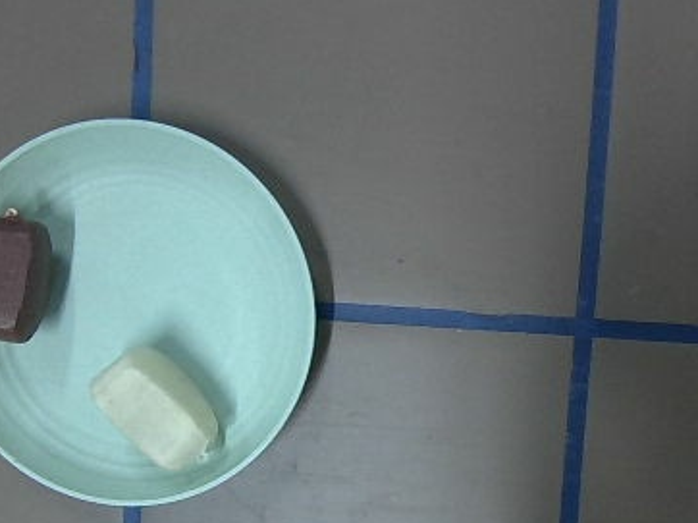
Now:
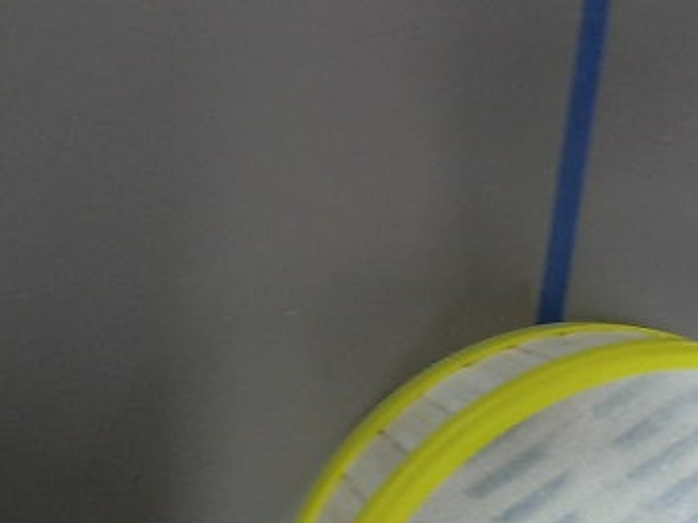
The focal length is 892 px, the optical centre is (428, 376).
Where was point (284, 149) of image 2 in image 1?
out of view
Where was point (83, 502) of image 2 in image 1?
out of view
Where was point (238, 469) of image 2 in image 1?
out of view
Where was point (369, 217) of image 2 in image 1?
out of view
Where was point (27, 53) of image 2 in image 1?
out of view
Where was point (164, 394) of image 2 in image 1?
out of view
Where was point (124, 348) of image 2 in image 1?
out of view
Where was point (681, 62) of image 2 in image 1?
out of view
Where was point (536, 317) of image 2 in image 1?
out of view
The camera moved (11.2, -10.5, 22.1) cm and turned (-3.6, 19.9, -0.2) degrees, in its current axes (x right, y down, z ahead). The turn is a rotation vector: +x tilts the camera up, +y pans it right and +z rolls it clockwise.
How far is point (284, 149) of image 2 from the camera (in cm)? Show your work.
Same point in image 1: out of view, so can't triangulate
Depth ≈ 27.7 cm
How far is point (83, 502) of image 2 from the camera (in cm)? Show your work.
Same point in image 1: out of view, so can't triangulate
Depth ≈ 27.8 cm
